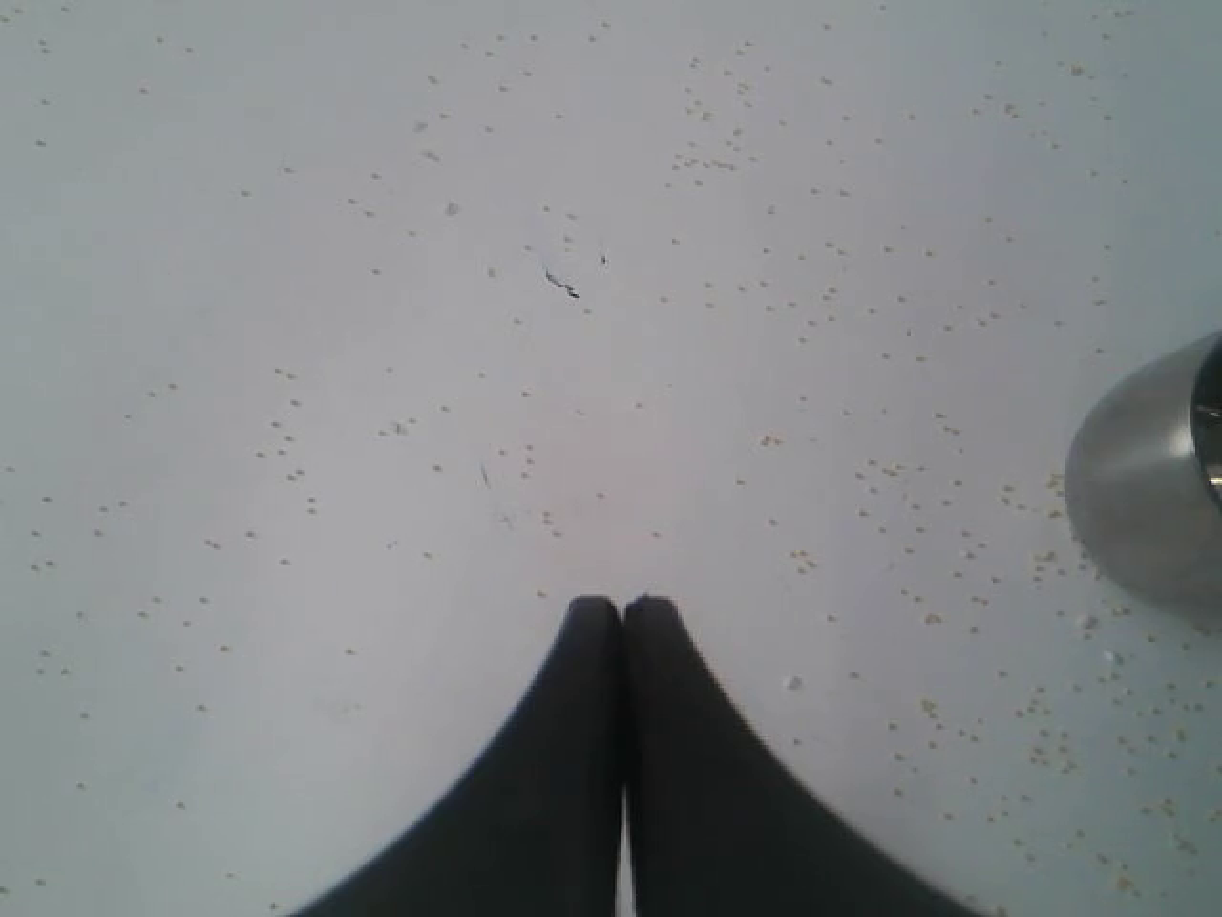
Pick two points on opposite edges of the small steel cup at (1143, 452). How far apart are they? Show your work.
Physical size ~ 6.3 cm
Edges: (1143, 367), (1143, 595)
Size in the image = 595 - 367 = 228 px
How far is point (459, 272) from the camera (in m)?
0.32
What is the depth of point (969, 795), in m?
0.27
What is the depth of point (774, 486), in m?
0.30
